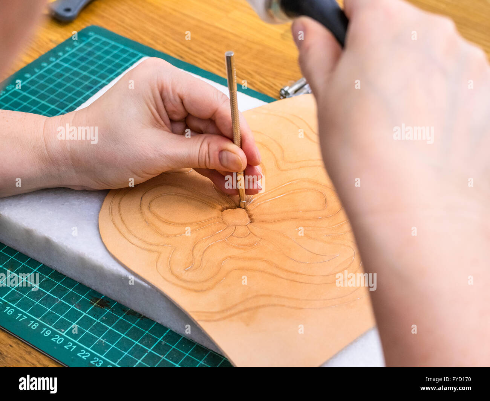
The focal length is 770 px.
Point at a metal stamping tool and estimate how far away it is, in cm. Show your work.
Position in the image: (235, 117)
Endpoints: (228, 51), (243, 207)
Apparent size = √((243 − 228)² + (207 − 51)²) = 157 px
True size ≈ 10.2 cm
Depth = focal length × true size / apparent size = 770 × 10.2 / 157 = 50.0 cm
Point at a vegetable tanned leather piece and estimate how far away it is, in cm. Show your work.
Position in the image: (251, 247)
Endpoints: (148, 181), (371, 326)
Apparent size = √((371 − 148)² + (326 − 181)²) = 266 px
True size ≈ 18.4 cm
Depth = focal length × true size / apparent size = 770 × 18.4 / 266 = 53.3 cm
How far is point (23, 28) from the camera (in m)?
0.350
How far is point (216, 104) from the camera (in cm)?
55.4
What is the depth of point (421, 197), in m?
0.374
